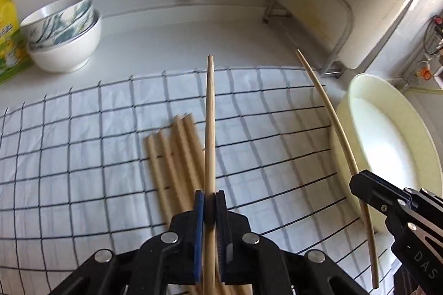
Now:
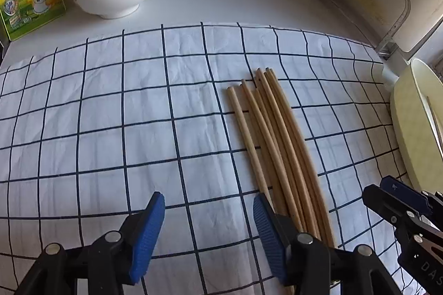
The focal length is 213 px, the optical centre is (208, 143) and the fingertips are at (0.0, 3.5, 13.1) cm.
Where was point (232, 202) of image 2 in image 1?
[142, 232]
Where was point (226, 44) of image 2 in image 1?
[151, 94]
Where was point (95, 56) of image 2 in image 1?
[50, 112]
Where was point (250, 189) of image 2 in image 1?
[158, 222]
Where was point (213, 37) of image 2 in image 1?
[140, 90]
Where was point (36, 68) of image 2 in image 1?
[9, 120]
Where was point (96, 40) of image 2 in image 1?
[51, 97]
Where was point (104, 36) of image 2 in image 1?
[57, 93]
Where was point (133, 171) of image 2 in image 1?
[74, 207]
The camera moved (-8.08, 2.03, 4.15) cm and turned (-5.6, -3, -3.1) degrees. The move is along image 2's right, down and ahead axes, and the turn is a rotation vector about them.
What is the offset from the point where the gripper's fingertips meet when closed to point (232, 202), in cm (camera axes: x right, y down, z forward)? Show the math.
Same point in image 1: (142, 232)
Lens distortion: too large to triangulate
Depth ≈ 17.0 cm
Right of the camera ≈ 1.9 cm
Down from the camera ≈ 4.9 cm
Offset = (right, down, depth) - fingertips = (1.9, 4.9, 17.0) - (0.0, 3.5, 13.1) = (1.9, 1.4, 3.9) cm
Between the fingers? no
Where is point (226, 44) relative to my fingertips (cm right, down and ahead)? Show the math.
Same point in image 1: (151, 94)
Lens distortion: too large to triangulate
Depth ≈ 23.1 cm
Right of the camera ≈ 2.1 cm
Down from the camera ≈ -11.7 cm
Offset = (right, down, depth) - fingertips = (2.1, -11.7, 23.1) - (0.0, 3.5, 13.1) = (2.1, -15.2, 10.0) cm
Between the fingers? no
